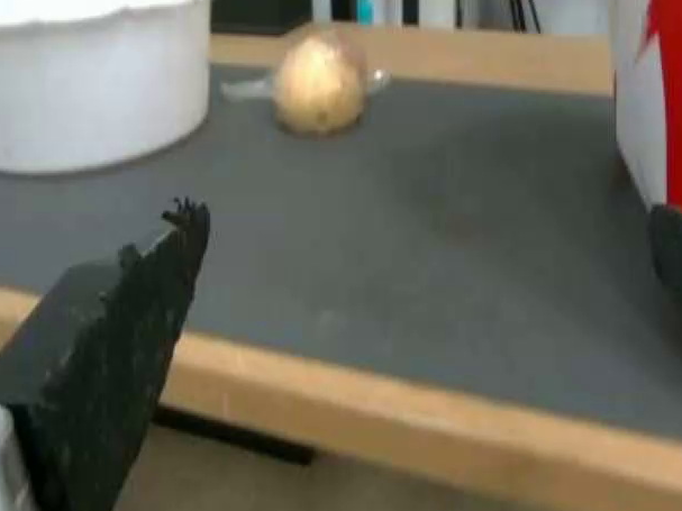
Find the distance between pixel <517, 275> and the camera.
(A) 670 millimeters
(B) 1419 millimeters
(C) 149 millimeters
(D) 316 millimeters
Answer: (D) 316 millimeters
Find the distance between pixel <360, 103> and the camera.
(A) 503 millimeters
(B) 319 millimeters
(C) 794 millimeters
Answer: (A) 503 millimeters
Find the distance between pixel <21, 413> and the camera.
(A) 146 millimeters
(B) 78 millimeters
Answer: (B) 78 millimeters
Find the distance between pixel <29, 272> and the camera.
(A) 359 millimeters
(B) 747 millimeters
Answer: (A) 359 millimeters
